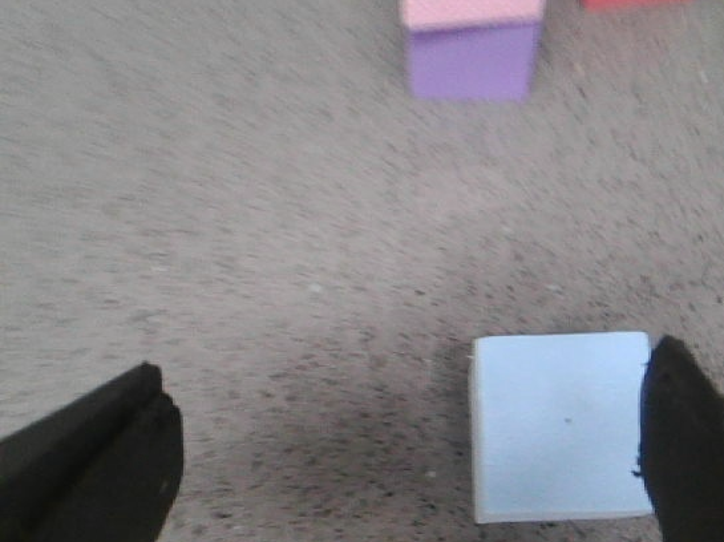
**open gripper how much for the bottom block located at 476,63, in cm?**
6.0 cm.

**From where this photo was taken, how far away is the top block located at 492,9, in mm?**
281 mm.

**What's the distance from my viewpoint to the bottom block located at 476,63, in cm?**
31.8 cm.

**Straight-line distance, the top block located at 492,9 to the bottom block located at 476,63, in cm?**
3.8 cm.

